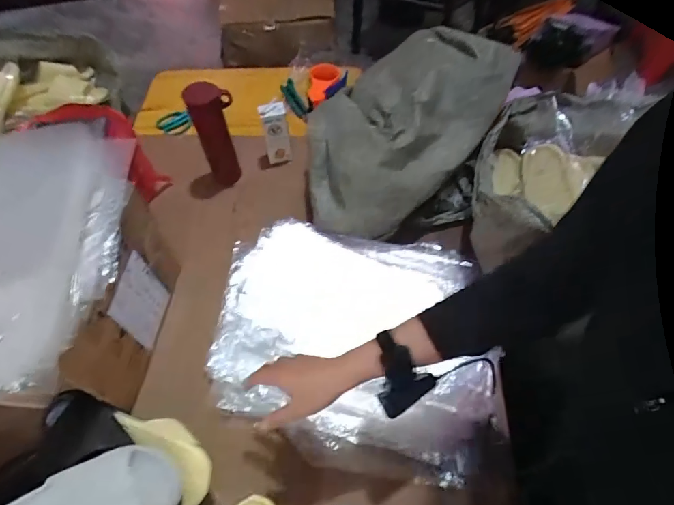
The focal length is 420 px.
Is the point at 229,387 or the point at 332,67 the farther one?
the point at 332,67

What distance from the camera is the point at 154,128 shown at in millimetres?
997

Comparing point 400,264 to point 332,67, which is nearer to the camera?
point 400,264

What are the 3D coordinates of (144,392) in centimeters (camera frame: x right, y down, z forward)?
(-29.7, 21.7, 65.3)

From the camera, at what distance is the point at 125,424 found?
23.59 inches

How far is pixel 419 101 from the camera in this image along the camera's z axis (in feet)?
2.42

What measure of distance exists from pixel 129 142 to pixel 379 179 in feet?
1.34

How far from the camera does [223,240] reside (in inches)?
34.42

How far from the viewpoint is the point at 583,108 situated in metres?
0.80

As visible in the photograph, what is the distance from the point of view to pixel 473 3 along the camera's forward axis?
1818 millimetres

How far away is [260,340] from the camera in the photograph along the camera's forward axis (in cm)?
66.2

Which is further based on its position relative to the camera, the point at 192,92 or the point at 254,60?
the point at 254,60

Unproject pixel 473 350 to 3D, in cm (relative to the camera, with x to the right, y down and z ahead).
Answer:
(15.6, 11.2, 48.1)

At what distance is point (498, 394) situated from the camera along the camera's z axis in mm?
626

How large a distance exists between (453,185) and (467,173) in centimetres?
3.7

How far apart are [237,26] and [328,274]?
4.069 feet

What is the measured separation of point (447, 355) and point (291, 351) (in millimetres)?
262

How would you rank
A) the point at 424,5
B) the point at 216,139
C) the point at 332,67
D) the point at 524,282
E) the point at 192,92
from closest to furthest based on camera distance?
1. the point at 524,282
2. the point at 192,92
3. the point at 216,139
4. the point at 332,67
5. the point at 424,5

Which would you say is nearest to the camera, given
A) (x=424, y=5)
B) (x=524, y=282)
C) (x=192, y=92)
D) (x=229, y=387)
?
(x=524, y=282)

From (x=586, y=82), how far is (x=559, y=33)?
0.857ft

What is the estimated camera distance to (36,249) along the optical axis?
0.56 metres

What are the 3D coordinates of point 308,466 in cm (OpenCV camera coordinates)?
(-4.3, 31.4, 62.0)

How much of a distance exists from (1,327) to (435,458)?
552mm
